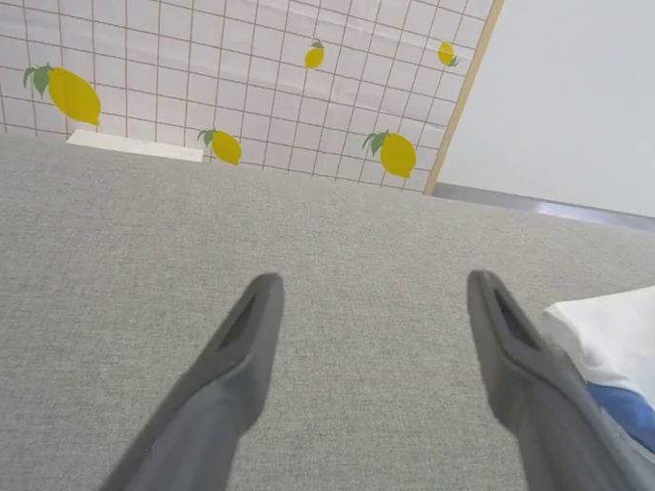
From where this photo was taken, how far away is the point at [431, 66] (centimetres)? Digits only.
86.1
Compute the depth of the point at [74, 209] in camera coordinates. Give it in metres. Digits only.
0.305
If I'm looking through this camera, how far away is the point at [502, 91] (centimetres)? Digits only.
108.2
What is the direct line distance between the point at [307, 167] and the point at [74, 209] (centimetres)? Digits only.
66.4
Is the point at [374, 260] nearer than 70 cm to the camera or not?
Yes
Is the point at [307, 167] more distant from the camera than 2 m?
No
